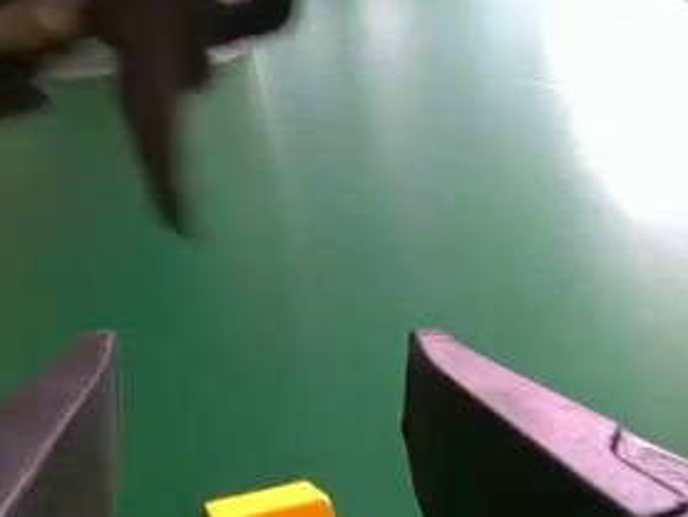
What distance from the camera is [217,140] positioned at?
0.384 m

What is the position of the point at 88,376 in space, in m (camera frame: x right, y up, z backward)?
(-0.028, -0.013, -0.086)

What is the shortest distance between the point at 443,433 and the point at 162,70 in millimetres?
119

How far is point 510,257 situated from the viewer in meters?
0.322

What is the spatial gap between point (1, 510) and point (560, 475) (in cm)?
4.6

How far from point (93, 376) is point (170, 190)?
0.292ft

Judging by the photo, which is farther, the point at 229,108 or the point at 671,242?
the point at 229,108

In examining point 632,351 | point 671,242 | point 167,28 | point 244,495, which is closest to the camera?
point 167,28

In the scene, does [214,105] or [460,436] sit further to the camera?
[214,105]

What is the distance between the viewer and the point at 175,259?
1.033 ft

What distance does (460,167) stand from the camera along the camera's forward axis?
0.369 meters

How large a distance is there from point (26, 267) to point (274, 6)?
0.149 metres

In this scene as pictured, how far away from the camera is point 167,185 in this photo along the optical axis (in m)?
0.170

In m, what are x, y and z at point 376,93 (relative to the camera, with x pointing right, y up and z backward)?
(0.015, 0.084, -0.421)

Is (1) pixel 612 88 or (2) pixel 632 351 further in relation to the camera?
(1) pixel 612 88

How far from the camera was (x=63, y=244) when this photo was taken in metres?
0.320

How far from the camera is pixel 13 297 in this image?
0.295 meters

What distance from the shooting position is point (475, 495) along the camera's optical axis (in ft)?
0.288

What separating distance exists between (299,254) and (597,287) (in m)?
0.107

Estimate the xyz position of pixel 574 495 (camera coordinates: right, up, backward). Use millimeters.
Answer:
(18, -19, -71)

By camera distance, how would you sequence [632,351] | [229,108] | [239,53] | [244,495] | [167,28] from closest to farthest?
[167,28] < [244,495] < [632,351] < [229,108] < [239,53]

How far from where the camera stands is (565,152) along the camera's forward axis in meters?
0.378

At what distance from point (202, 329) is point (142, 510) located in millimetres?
75
